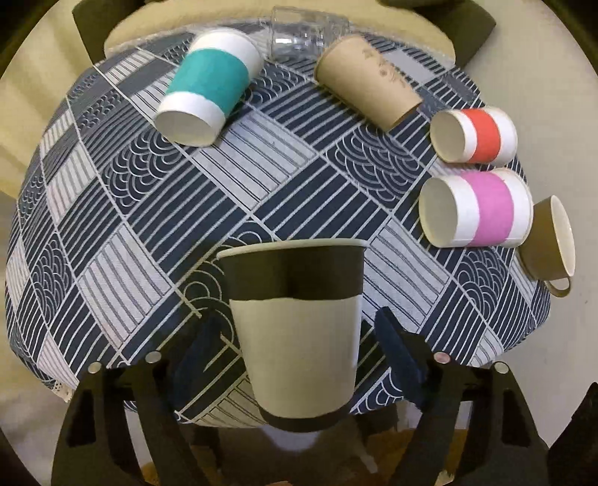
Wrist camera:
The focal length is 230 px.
The depth of the spot at pixel 355,82 is 151 millimeters.
The spot at pixel 369,233 sits 166 millimeters from the camera.
Measured from the camera, the spot at pixel 238,282 is 92 millimeters away.
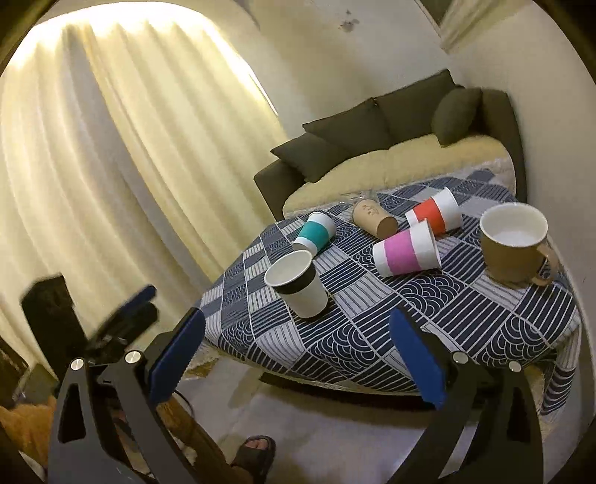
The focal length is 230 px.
The depth of the spot at pixel 276,314 is 385 millimeters.
The spot at pixel 381,264 sits 307 millimeters from the camera.
Measured from the camera, the spot at pixel 275,105 is 1550 millimeters away.
